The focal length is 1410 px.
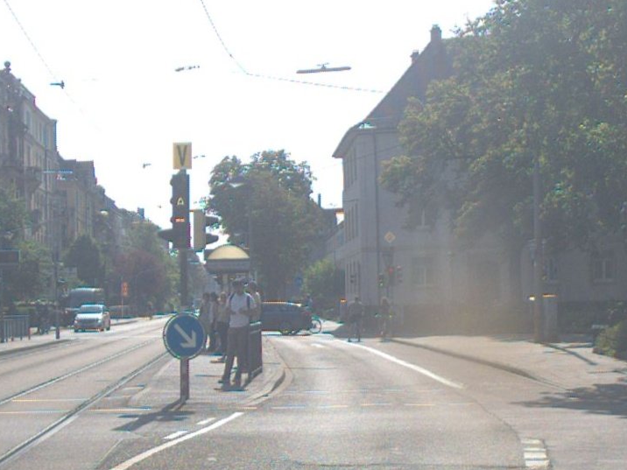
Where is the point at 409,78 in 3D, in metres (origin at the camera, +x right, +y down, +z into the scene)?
(5.40, -8.37, 79.88)

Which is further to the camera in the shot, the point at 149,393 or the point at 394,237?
the point at 394,237

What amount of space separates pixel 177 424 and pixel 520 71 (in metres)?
15.4

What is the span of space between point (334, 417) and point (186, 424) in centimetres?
208

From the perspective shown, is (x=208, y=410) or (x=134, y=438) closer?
(x=134, y=438)

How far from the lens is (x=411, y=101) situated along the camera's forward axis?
2842 inches

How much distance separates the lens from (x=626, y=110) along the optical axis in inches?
1089

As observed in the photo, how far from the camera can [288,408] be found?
20236 mm

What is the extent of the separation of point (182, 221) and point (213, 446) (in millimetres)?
7252

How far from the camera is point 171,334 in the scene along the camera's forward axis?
2054 cm

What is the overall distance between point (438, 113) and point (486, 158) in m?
10.00

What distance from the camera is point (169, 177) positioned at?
844 inches

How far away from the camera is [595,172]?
96.3 ft

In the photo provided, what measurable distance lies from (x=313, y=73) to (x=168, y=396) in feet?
76.5

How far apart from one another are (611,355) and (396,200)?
128ft

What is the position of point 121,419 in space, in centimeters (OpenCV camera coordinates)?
(-249, 228, 1820)

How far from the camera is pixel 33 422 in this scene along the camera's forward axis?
18207mm

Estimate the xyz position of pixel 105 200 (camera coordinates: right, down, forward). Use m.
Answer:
(-3.11, -0.49, 21.11)

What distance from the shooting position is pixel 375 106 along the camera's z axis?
7841cm

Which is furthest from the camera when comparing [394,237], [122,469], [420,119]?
[420,119]

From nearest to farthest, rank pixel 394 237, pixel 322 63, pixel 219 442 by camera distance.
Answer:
pixel 219 442
pixel 322 63
pixel 394 237

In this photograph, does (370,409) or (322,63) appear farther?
(322,63)

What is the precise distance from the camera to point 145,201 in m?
21.4
